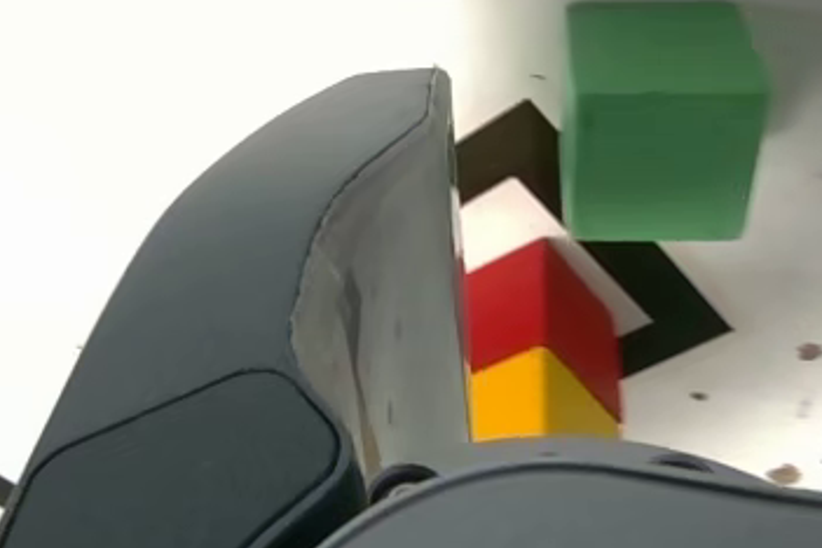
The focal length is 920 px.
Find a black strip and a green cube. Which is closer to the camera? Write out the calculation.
Black strip: pixel (516, 148), depth ~ 24.3 cm
Green cube: pixel (666, 97), depth ~ 18.4 cm
Compare the depths: 18.4 < 24.3
Closer to the camera: green cube
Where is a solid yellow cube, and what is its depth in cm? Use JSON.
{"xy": [525, 396], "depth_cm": 22.6}
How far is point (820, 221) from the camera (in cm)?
25.2
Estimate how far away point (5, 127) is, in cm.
25.0
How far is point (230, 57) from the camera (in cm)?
23.2
